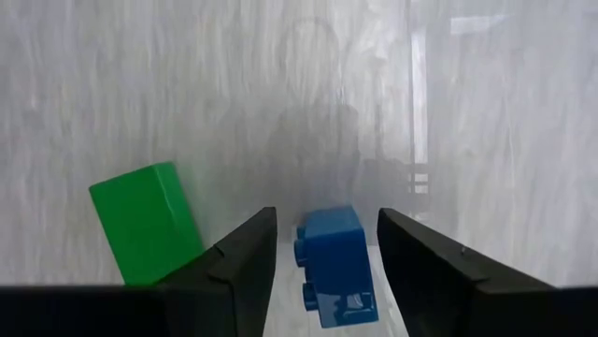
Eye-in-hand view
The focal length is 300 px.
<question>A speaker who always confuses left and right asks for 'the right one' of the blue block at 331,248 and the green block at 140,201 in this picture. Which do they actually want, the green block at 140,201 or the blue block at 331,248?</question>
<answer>the green block</answer>
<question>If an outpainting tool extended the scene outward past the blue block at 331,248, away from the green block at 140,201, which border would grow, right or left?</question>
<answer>right</answer>
